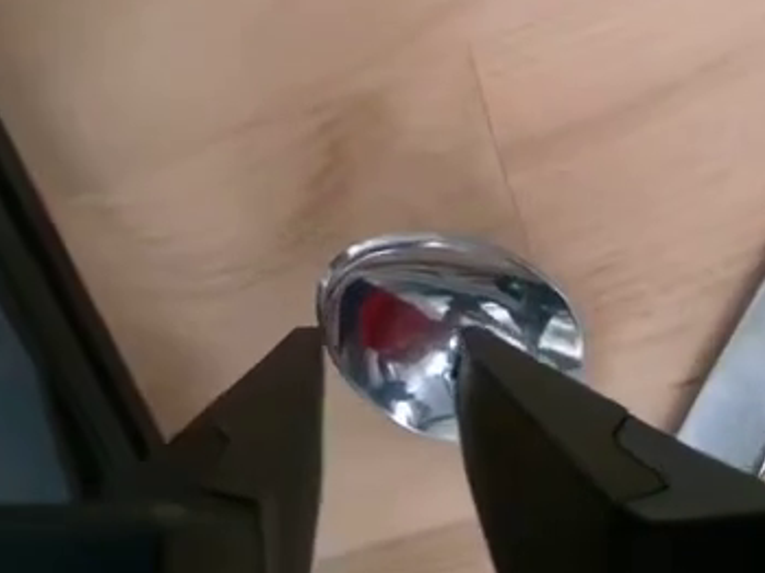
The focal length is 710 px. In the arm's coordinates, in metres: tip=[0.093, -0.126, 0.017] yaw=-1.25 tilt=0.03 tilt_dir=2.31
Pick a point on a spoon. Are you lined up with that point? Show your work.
Spoon: pixel (414, 287)
Spot straight below the gripper: (376, 316)
Offset right in the picture ≈ 0.006 m
Offset up in the picture ≈ 0.005 m
Picture right, in the arm's axes = (cos(yaw), sin(yaw)) = (cos(-1.25), sin(-1.25)) = (0.315, -0.949)
Picture up, in the arm's axes = (-sin(yaw), cos(yaw)) = (0.949, 0.315)
Move = offset right × picture right + offset up × picture up = 0.006 × (0.315, -0.949) + 0.005 × (0.949, 0.315) = (0.007, -0.004) m
Goal = tip + move = (0.093, -0.126) + (0.007, -0.004) = (0.100, -0.130) m
Length of the move = √(0.007² + (-0.004)²) = 0.008 m
Lined up (within 0.02 m)? 0.008 < 0.02, so yes
